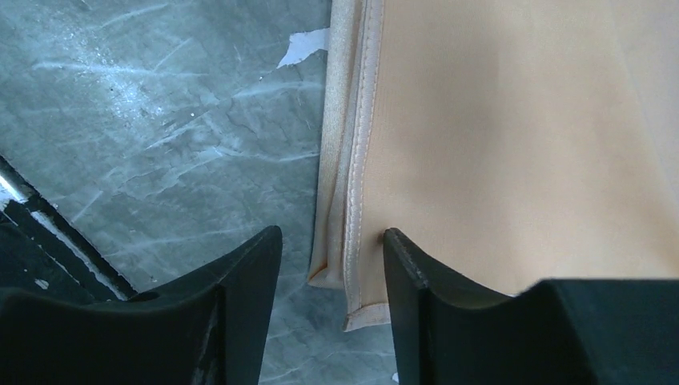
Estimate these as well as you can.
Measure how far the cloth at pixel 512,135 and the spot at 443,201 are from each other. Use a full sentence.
The distance of the cloth at pixel 512,135 from the spot at 443,201 is about 4.4 centimeters.

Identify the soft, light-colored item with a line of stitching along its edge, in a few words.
A folded piece of cloth.

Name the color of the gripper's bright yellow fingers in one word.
Black, not yellow.

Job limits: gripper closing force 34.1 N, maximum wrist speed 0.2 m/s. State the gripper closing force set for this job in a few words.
34.1 N

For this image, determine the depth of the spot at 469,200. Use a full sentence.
The range from the camera to the spot at 469,200 is 16.5 centimeters.

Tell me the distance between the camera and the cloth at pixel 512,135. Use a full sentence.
The cloth at pixel 512,135 is at a depth of 15.9 centimeters.

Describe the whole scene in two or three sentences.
A folded, peach-beige piece of fabric lies on a worn, grey-blue surface with pale scuffs and streaks. Two dark gripper fingers reach in from the bottom of the view, on either side of the fabric's lower corner. A black strip with a shiny spot is visible at the left edge.

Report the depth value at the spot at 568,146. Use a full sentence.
The z-distance from the camera to the spot at 568,146 is 16.8 centimeters.

